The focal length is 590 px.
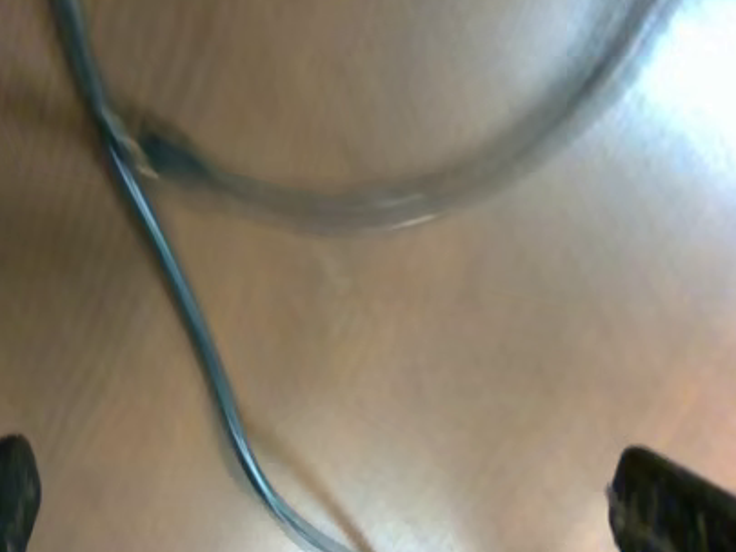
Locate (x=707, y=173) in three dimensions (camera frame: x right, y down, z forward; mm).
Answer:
(119, -36, 213)

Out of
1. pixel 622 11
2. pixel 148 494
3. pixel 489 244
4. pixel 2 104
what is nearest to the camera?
pixel 2 104

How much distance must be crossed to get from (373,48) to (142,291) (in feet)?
0.357

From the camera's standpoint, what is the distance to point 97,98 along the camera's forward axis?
16.7 cm

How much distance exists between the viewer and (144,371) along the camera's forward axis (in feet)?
0.684

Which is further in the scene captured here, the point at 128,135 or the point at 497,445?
the point at 497,445

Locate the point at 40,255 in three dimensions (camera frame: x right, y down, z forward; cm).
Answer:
(-10.6, -0.7, 18.4)

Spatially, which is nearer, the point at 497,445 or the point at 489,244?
the point at 489,244

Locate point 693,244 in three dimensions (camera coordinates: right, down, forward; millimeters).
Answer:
(120, -12, 226)

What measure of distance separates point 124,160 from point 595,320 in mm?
180

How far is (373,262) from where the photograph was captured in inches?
8.10

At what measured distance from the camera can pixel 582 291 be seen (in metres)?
0.226

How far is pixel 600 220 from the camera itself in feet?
0.704

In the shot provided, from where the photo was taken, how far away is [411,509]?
0.855ft

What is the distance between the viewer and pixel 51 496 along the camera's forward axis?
0.225 metres

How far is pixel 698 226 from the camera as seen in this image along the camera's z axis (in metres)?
0.222

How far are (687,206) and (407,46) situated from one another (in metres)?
0.119

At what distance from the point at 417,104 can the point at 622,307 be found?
11.5 centimetres

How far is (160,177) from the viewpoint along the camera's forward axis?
7.10 inches

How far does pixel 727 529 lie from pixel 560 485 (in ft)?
0.693

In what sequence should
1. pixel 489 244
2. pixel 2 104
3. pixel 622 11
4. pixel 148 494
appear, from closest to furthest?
pixel 2 104, pixel 622 11, pixel 489 244, pixel 148 494

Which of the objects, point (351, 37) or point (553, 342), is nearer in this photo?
point (351, 37)

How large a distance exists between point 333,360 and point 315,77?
0.333 ft
